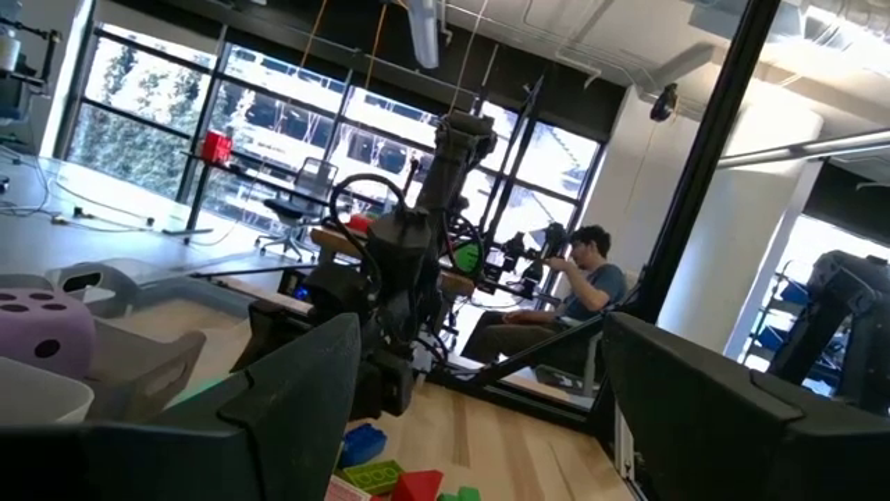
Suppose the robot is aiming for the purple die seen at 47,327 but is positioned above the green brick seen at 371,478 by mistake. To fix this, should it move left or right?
left
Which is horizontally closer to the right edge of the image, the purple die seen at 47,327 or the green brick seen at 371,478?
the green brick
